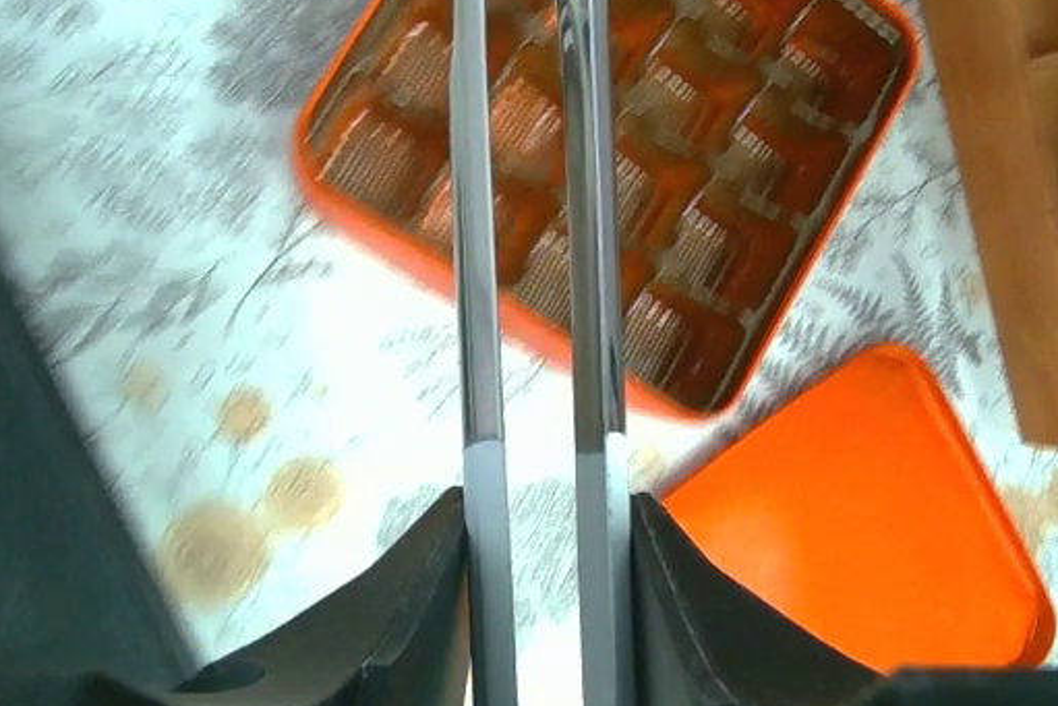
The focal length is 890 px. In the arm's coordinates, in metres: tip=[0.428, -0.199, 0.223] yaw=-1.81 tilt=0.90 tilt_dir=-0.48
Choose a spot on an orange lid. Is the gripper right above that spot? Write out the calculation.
Orange lid: pixel (843, 512)
Going straight down, the gripper lands at: (552, 505)
Gap right in the picture ≈ 0.198 m
Gap up in the picture ≈ -0.039 m
Picture right, in the arm's axes = (cos(yaw), sin(yaw)) = (cos(-1.81), sin(-1.81)) = (-0.237, -0.972)
Picture up, in the arm's axes = (-sin(yaw), cos(yaw)) = (0.972, -0.237)
Move = gap right · picture right + gap up · picture up = 0.198 · (-0.237, -0.972) + (-0.039) · (0.972, -0.237) = (-0.085, -0.183) m
New position = tip + move = (0.428, -0.199) + (-0.085, -0.183) = (0.343, -0.382) m
Length of the move = √((-0.085)² + (-0.183)²) = 0.202 m
Lined up (within 0.02 m)? 0.202 ≥ 0.02, so no
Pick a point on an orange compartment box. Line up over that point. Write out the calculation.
Orange compartment box: pixel (765, 56)
Going straight down, the gripper lands at: (552, 505)
Gap right in the picture ≈ 0.129 m
Gap up in the picture ≈ 0.145 m
Picture right, in the arm's axes = (cos(yaw), sin(yaw)) = (cos(-1.81), sin(-1.81)) = (-0.237, -0.972)
Picture up, in the arm's axes = (-sin(yaw), cos(yaw)) = (0.972, -0.237)
Move = gap right · picture right + gap up · picture up = 0.129 · (-0.237, -0.972) + 0.145 · (0.972, -0.237) = (0.110, -0.160) m
New position = tip + move = (0.428, -0.199) + (0.110, -0.160) = (0.538, -0.359) m
Length of the move = √(0.110² + (-0.160)²) = 0.194 m
Already lined up (within 0.02 m)? 0.194 ≥ 0.02, so no
